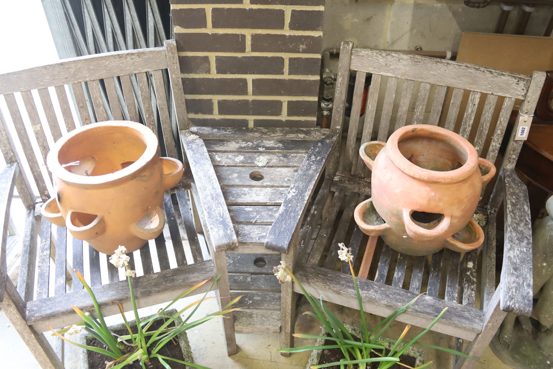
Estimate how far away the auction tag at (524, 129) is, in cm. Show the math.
Edge pixels: (522, 115), (518, 140)
Physical span ≈ 9.7 cm
Span in pixels = √((522 − 518)² + (140 − 115)²) = 25 px
Focal length ≈ 410 px
Depth = focal length × physical span / span in pixels = 410 × 9.7 / 25 = 159.1 cm
